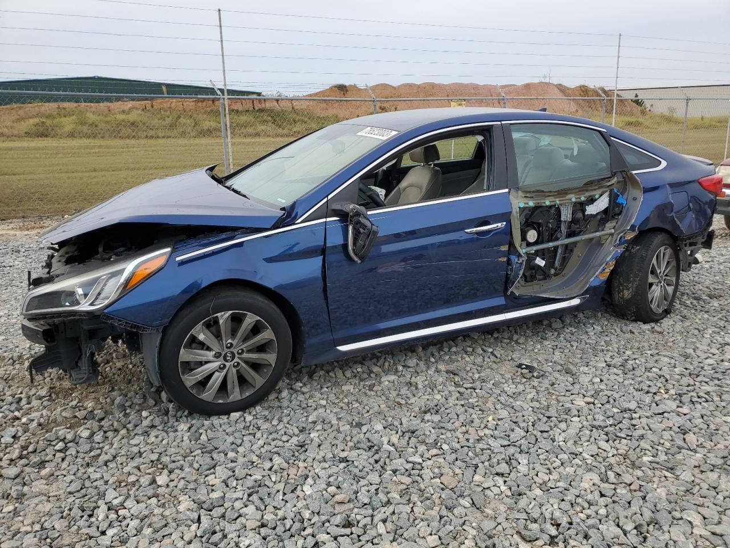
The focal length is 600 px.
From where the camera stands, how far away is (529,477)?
9.69 ft

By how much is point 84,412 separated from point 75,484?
72cm

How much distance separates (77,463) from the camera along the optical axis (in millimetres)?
3104

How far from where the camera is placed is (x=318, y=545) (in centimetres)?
253

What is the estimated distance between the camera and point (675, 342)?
4.52 m

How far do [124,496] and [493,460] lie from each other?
181cm

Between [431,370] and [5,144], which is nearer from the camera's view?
[431,370]

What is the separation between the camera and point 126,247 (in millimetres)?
3486

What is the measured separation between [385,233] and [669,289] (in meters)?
2.67

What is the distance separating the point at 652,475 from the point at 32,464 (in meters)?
3.13

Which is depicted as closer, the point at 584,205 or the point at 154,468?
the point at 154,468

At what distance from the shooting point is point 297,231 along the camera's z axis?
11.4ft

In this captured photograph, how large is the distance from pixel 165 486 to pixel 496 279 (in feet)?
7.84

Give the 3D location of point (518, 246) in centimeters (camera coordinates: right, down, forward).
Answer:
(104, -19, 407)

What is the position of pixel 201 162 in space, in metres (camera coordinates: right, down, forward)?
(-3.81, -2.59, 14.04)

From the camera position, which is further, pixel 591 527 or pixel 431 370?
pixel 431 370

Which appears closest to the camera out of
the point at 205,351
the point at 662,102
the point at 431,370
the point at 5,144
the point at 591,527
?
the point at 591,527

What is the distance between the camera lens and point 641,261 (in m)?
4.60

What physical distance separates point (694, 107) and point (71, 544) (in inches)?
1040

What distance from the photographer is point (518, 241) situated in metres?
4.06

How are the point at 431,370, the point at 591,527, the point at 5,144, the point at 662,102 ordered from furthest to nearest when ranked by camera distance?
the point at 662,102
the point at 5,144
the point at 431,370
the point at 591,527

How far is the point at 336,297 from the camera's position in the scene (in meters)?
3.57

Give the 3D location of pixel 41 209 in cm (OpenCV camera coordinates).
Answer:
(-576, -115, 1072)
